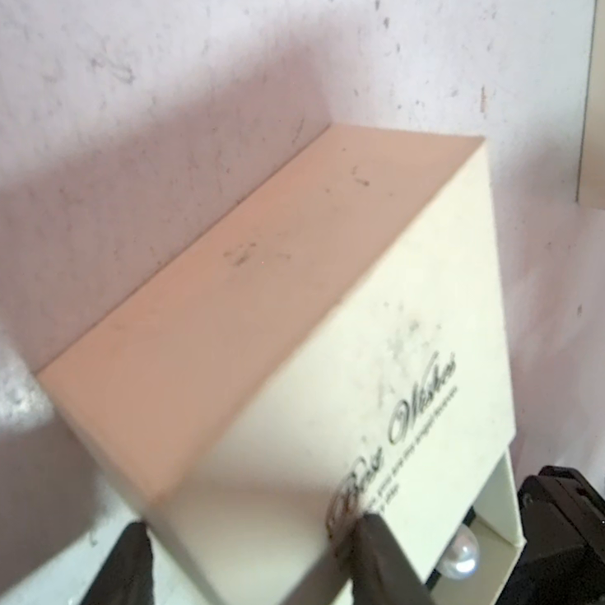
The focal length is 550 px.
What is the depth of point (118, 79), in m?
0.09
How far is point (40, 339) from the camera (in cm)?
8.8
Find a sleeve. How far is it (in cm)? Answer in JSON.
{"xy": [217, 311], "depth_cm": 8.5}
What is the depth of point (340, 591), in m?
0.09
